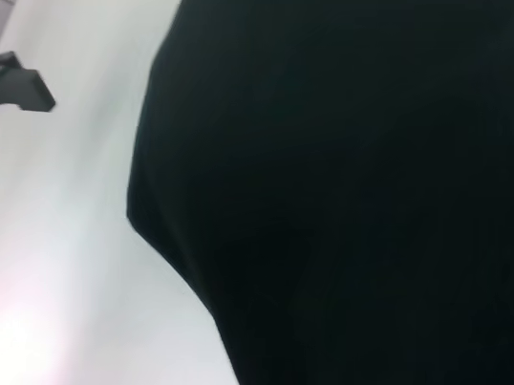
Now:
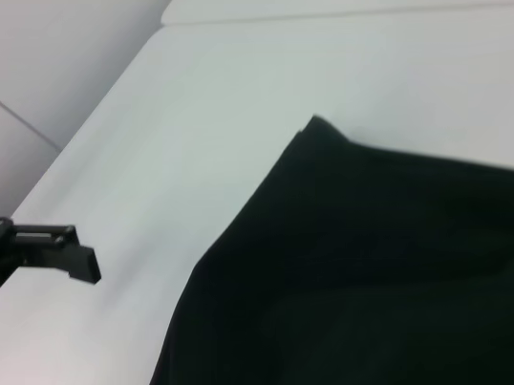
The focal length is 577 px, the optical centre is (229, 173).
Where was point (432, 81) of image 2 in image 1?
out of view
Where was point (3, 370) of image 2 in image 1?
[2, 228]
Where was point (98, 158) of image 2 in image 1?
[51, 0]
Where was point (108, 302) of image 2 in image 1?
[87, 138]
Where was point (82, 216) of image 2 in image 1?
[47, 63]
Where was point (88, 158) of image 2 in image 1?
[41, 3]
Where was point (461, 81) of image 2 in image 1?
out of view
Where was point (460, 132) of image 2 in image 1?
out of view
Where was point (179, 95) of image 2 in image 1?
out of view
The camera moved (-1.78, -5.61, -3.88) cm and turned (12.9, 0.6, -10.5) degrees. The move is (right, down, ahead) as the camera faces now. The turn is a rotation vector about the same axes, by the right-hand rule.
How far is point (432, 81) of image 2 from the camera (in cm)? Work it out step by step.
Match in image 1: out of view, so can't triangulate
Estimated depth ≈ 41.2 cm
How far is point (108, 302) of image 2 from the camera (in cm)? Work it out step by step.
Match in image 1: (87, 138)
Lens distortion: small
Without the rotation = (87, 138) rotated by (-12.9, -0.6, 10.5) degrees = (76, 242)
Shift in y = 242 - 302 = -60 px
Pixels from centre = 242 - 173 = 69 px
Depth = (focal length × move down - pixels from centre × move ahead) / shift = (577 × (-5.61) - 69 × (-3.88)) / (-60) = (-3236.97 - (-267.72)) / (-60) = -2969.25 / (-60) = 49.5 cm
